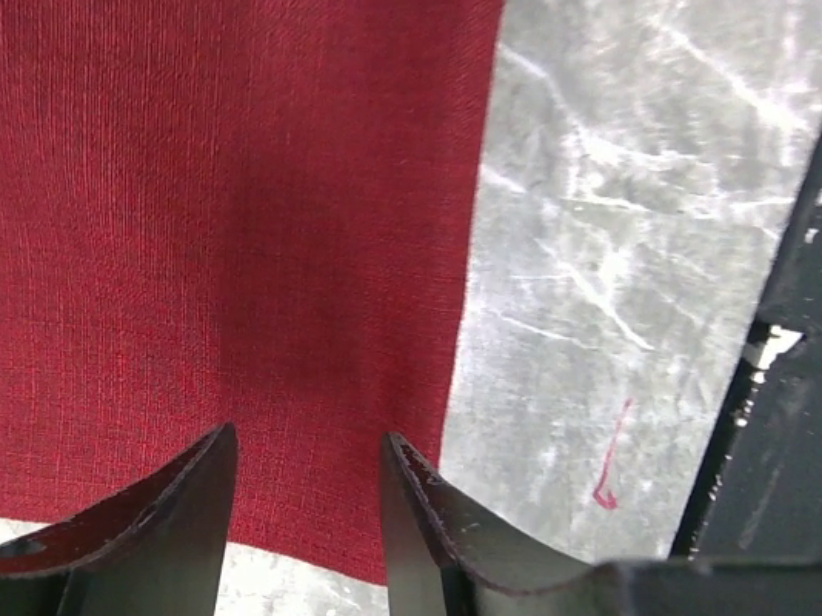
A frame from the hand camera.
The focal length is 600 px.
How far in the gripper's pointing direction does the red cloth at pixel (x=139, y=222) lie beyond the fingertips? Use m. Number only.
0.057
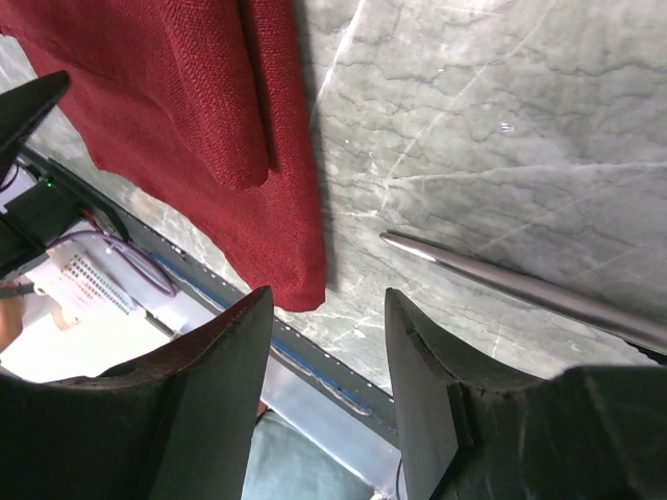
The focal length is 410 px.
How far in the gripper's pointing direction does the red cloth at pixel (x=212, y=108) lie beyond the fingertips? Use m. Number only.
0.036
